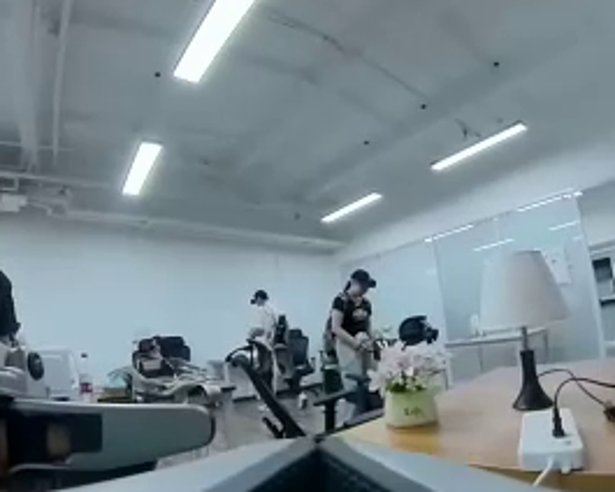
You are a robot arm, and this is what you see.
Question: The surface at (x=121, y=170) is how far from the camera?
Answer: 15.4ft

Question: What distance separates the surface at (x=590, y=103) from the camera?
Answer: 11.9ft

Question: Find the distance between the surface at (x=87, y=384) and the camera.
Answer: 5.0ft

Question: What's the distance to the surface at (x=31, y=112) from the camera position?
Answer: 9.9ft

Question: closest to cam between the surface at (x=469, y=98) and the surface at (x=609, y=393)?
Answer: The surface at (x=609, y=393)

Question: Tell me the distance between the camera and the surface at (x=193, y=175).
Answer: 17.6ft

